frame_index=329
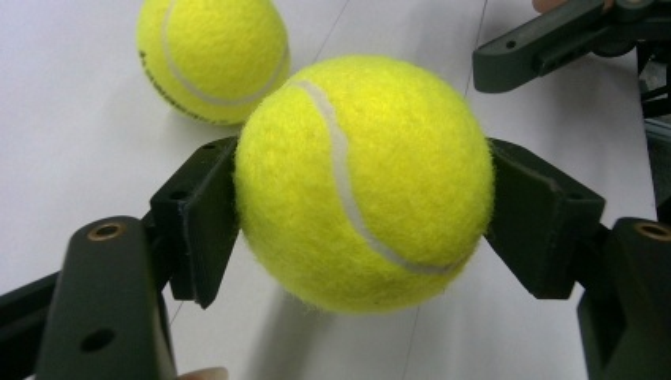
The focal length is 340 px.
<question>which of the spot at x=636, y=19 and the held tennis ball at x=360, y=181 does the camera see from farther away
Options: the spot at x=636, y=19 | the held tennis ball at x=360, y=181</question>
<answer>the spot at x=636, y=19</answer>
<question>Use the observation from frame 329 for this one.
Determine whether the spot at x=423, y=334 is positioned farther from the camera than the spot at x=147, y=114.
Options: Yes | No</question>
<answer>No</answer>
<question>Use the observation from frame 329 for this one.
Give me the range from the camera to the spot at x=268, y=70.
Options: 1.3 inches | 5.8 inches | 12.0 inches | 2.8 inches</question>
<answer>5.8 inches</answer>
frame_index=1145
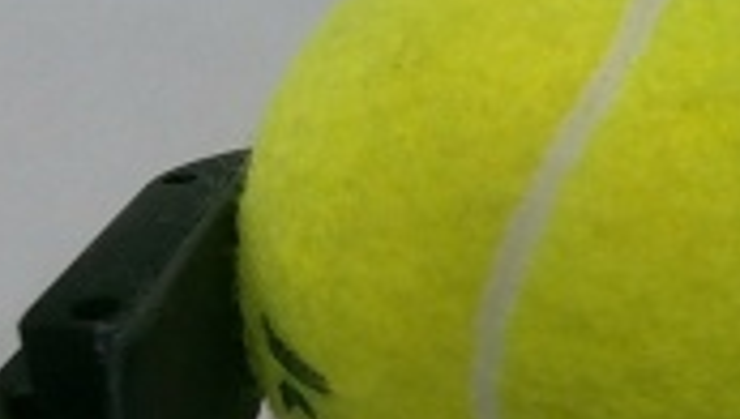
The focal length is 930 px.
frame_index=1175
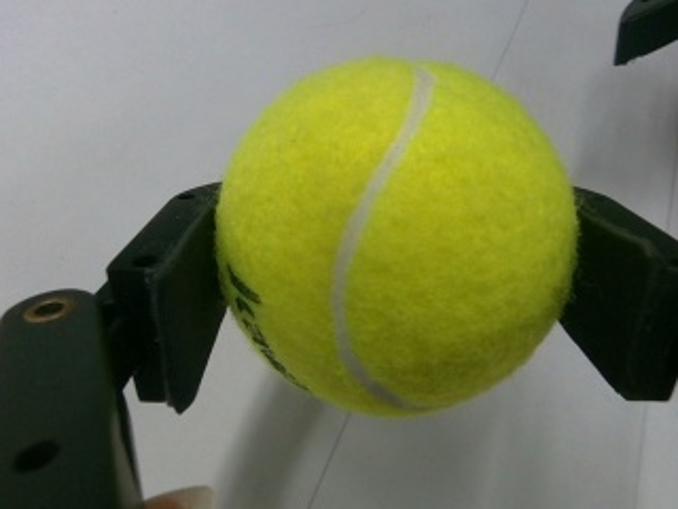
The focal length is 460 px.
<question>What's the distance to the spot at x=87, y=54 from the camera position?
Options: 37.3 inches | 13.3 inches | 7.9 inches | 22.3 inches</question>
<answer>7.9 inches</answer>
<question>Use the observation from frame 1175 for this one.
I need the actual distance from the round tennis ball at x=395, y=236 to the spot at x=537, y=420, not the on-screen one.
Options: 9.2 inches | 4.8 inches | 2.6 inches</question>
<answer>4.8 inches</answer>
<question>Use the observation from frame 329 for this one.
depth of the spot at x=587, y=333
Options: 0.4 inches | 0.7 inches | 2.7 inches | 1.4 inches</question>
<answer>2.7 inches</answer>
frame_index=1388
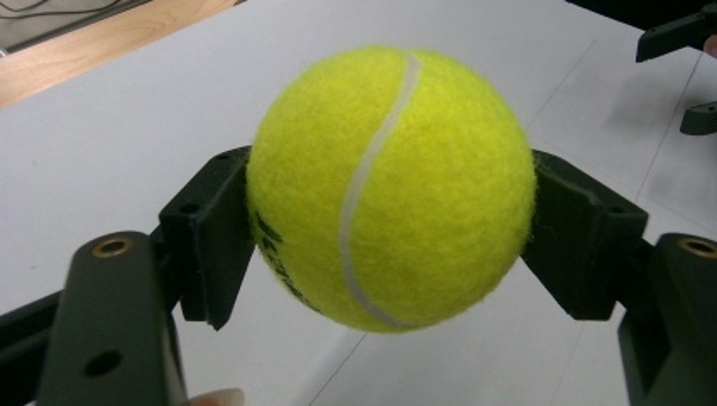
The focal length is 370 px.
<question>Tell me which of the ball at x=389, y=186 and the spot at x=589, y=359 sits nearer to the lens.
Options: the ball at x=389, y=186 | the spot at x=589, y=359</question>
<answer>the ball at x=389, y=186</answer>
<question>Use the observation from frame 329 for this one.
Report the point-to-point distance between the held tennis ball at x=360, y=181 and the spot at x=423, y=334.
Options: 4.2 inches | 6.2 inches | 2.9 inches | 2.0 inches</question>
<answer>4.2 inches</answer>
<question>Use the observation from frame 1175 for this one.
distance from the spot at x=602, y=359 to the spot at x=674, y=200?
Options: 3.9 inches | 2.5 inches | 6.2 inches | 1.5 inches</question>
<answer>6.2 inches</answer>
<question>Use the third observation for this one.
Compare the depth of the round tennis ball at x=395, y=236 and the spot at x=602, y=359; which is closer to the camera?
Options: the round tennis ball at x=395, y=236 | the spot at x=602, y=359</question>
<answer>the round tennis ball at x=395, y=236</answer>
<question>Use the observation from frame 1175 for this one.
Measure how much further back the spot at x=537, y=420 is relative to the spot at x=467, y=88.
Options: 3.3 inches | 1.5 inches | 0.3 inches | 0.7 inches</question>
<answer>3.3 inches</answer>
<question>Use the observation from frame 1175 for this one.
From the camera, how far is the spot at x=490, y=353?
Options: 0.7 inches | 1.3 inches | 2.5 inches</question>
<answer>2.5 inches</answer>
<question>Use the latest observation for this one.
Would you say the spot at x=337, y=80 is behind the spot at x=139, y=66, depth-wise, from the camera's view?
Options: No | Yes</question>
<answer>No</answer>
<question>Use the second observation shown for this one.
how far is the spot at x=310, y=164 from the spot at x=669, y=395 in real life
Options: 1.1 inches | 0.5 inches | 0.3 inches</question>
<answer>1.1 inches</answer>
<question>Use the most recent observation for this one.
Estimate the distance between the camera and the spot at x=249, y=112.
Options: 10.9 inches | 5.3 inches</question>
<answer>10.9 inches</answer>
